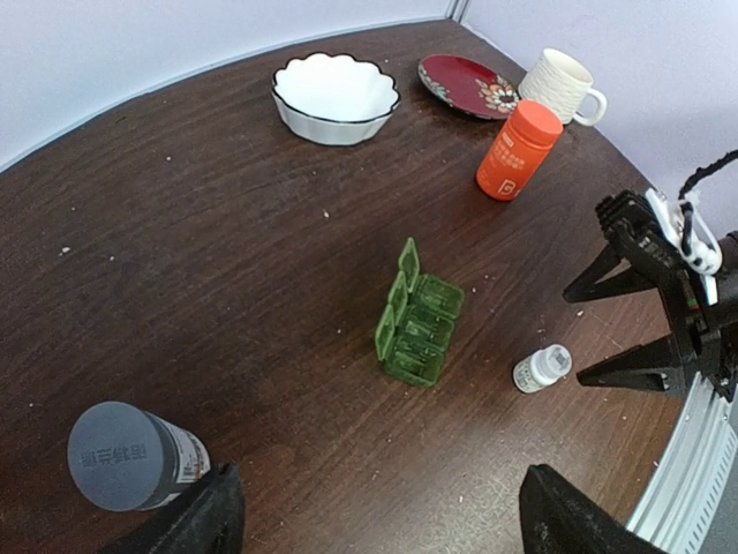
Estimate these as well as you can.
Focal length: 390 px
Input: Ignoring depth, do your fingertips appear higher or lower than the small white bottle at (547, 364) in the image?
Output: lower
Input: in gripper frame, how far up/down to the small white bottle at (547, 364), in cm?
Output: down by 7.9 cm
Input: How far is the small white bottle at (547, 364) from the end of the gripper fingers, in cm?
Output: 22.2 cm
